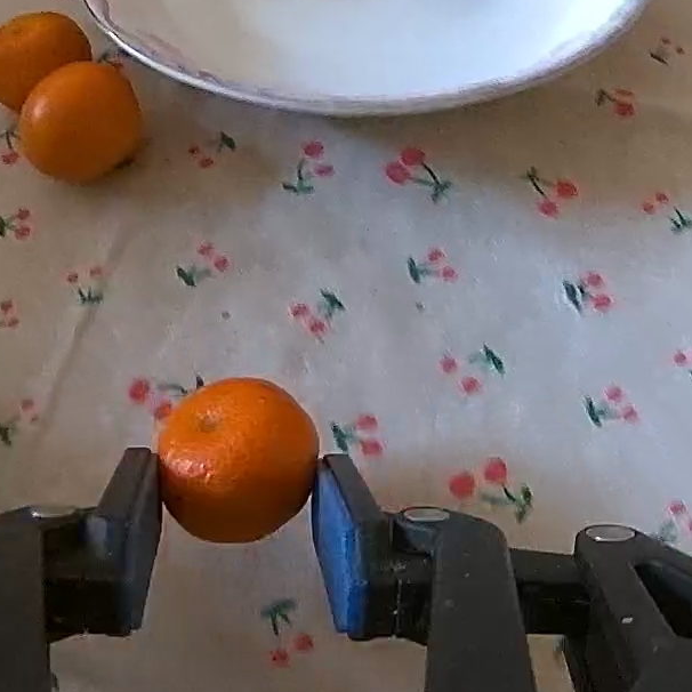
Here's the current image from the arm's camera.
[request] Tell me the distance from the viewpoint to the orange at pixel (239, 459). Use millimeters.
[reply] around 129 millimeters
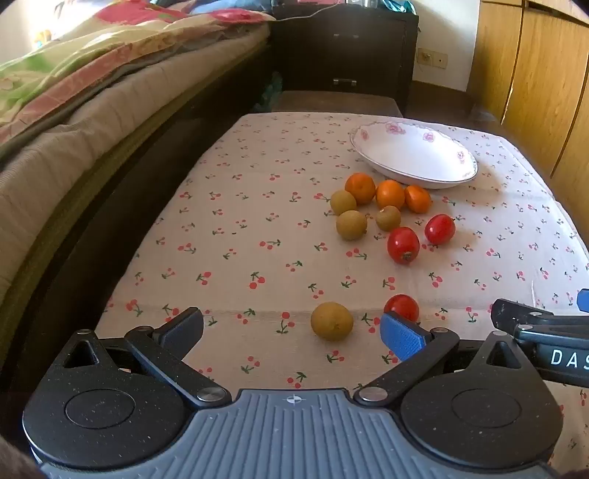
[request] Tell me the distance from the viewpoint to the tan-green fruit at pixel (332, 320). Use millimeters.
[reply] around 179 millimeters
